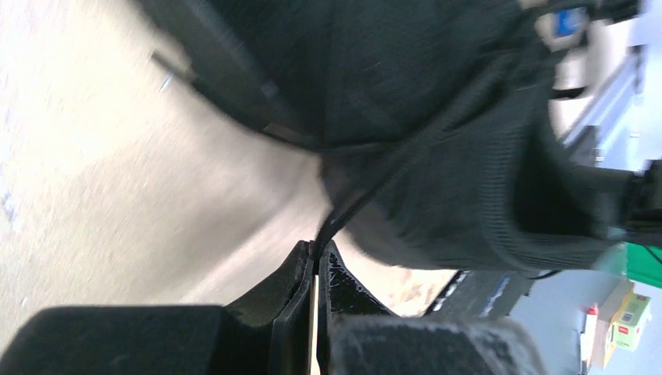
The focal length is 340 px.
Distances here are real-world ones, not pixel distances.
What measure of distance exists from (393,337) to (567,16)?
0.405 meters

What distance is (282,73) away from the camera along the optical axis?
0.111 meters

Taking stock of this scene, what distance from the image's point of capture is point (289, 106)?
119 mm

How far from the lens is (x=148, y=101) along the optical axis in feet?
0.418

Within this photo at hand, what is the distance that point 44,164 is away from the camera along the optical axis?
11.2 cm

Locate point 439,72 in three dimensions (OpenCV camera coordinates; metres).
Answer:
(0.032, -0.037, 0.103)

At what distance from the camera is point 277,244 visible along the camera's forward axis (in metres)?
0.176

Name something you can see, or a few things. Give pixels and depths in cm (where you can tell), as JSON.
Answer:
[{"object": "shoe", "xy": [468, 156], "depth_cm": 11.4}, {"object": "thin black lace", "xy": [347, 211]}]

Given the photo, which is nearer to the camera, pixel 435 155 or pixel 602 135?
pixel 435 155

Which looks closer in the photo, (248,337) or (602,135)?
(248,337)

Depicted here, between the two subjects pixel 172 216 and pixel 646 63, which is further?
pixel 646 63

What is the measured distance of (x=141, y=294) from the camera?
0.457 ft

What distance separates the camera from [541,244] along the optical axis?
13.9 centimetres

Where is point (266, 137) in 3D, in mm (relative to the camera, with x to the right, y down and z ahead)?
(-33, -25, 160)

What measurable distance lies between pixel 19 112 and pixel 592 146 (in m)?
0.548

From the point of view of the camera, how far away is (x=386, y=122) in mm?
114

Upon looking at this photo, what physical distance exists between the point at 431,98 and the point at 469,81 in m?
0.012

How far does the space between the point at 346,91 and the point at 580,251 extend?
0.121 meters
